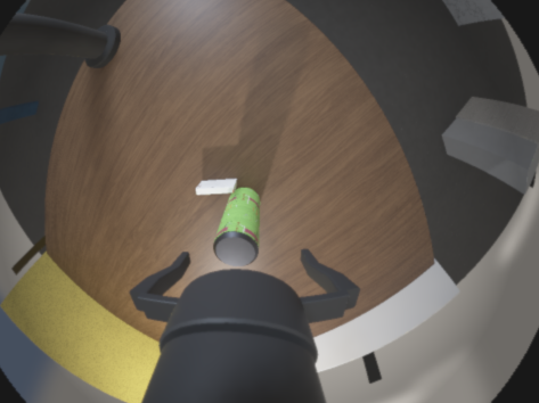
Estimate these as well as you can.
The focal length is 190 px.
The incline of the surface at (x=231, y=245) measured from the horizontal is 0 deg.
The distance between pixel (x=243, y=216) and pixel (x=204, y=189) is 3.5 inches.
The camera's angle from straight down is 26 deg.
